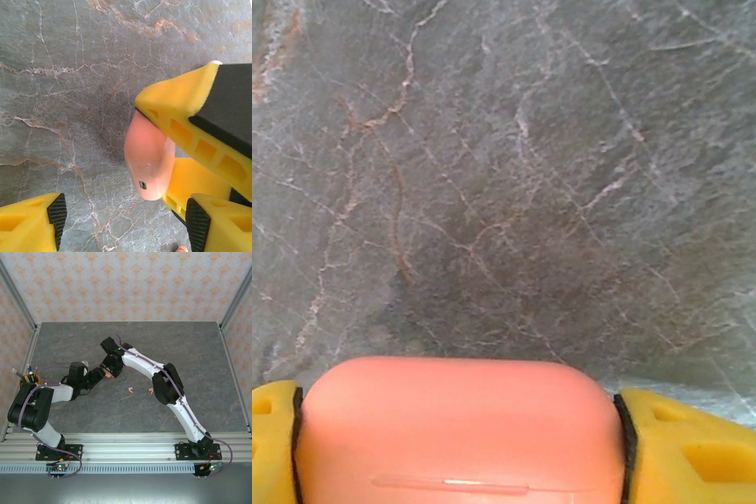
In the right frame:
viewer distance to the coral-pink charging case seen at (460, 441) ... 3.0 inches
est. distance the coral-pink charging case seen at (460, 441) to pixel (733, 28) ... 2.9 inches
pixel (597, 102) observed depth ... 3.2 inches
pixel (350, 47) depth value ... 3.6 inches
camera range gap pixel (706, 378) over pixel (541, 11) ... 0.8 inches
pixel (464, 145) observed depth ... 3.7 inches
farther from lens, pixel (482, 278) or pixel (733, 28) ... pixel (482, 278)
